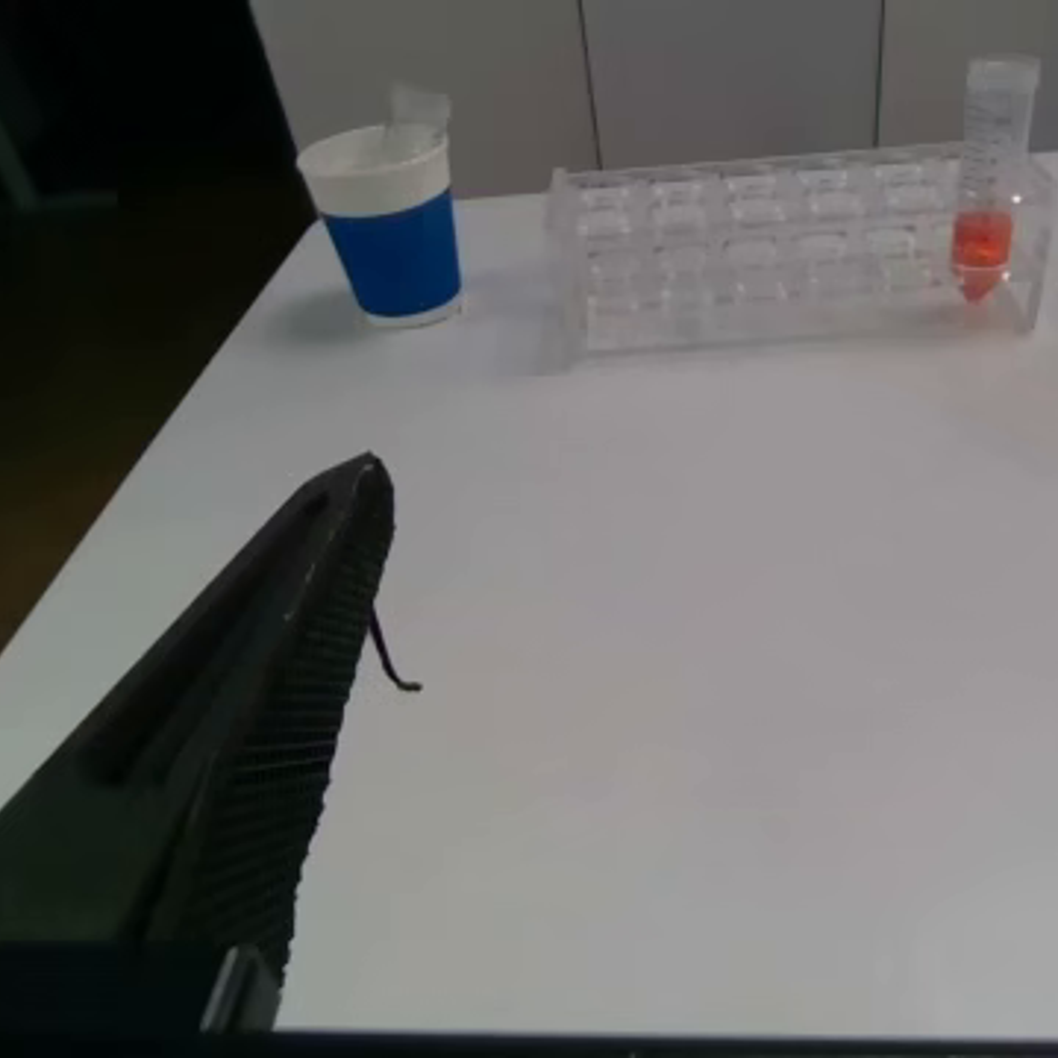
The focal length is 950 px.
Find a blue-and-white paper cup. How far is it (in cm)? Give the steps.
Position in the image: (383, 201)
Opposite edges: (369, 127), (390, 325)
Apparent size = √((390 − 369)² + (325 − 127)²) = 199 px
True size ≈ 10.8 cm
Depth = focal length × true size ÷ apparent size = 950 × 10.8 ÷ 199 = 51.6 cm
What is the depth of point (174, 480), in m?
0.435
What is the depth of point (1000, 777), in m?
0.283
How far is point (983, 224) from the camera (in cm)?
44.5
